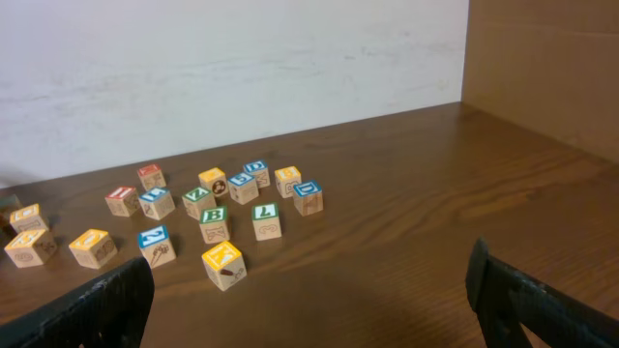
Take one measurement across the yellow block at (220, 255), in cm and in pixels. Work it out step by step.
True size ≈ 2.9 cm
Opposite edges: (208, 263), (234, 247)
Size in pixels = √((234 − 208)² + (263 − 247)²) = 31 px
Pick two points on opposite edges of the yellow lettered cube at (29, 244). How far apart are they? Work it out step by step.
True size ≈ 4.5 cm
Opposite edges: (19, 233), (45, 261)
Size in pixels = √((45 − 19)² + (261 − 233)²) = 38 px
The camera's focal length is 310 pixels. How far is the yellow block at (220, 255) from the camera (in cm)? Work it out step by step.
Depth = focal length × true size / size in pixels = 310 × 2.9 / 31 = 29.0 cm
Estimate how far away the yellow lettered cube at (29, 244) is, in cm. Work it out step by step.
Depth = focal length × true size / size in pixels = 310 × 4.5 / 38 = 36.7 cm
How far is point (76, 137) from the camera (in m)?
0.531
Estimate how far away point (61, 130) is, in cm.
51.9
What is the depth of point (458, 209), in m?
0.389
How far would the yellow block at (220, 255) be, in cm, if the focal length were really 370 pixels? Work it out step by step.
Depth = focal length × true size / size in pixels = 370 × 2.9 / 31 = 34.6 cm
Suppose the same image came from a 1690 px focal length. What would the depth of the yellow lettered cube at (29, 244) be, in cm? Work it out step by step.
Depth = focal length × true size / size in pixels = 1690 × 4.5 / 38 = 200.1 cm
